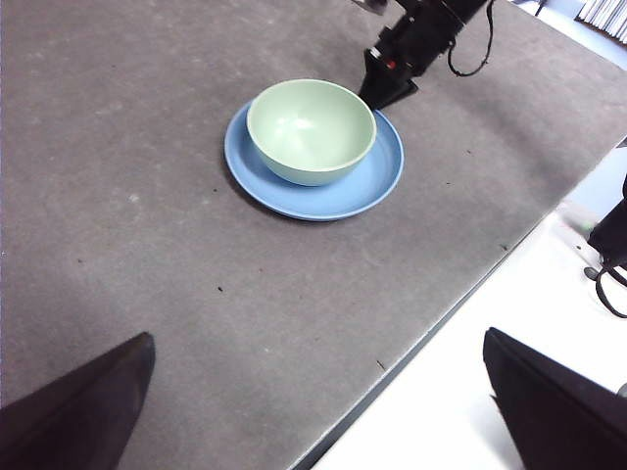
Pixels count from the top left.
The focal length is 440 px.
the bowl @ (313, 132) from gripper fingertips: 441 millimeters.
